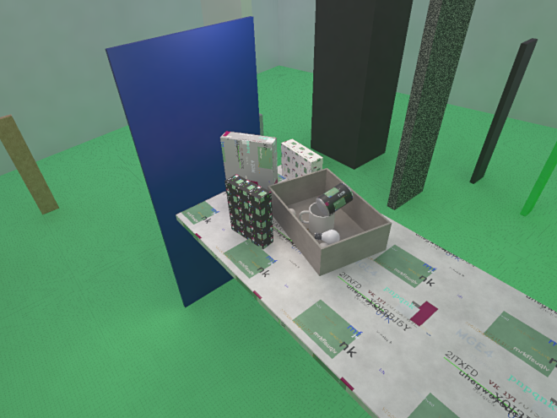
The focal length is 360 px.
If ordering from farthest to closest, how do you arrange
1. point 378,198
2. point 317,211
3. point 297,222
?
point 378,198
point 317,211
point 297,222

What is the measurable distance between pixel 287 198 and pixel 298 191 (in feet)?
0.173

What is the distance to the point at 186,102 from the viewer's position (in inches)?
58.33

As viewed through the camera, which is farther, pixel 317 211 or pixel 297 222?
pixel 317 211

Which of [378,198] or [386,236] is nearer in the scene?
[386,236]

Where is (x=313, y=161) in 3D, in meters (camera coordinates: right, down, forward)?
(0.134, -0.182, 1.411)

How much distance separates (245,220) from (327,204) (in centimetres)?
28.7

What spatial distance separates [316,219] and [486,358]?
61.5 cm

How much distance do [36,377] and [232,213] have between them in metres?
1.426

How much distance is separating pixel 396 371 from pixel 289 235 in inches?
22.08

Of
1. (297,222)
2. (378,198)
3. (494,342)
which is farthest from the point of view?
(378,198)

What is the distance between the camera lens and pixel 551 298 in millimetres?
2091

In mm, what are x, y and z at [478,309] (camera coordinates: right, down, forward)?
(567, 285, 1055)

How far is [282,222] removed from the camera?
4.360ft

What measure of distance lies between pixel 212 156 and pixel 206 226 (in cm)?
45.7

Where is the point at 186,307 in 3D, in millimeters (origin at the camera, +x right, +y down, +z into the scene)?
(-535, 576, 2070)

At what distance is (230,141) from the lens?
4.305ft

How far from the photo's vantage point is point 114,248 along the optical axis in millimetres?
2474

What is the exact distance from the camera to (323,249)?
1.092 meters

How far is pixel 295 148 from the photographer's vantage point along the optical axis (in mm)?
1496

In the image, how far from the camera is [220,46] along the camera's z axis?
1.470m

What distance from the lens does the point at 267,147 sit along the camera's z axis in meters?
1.276
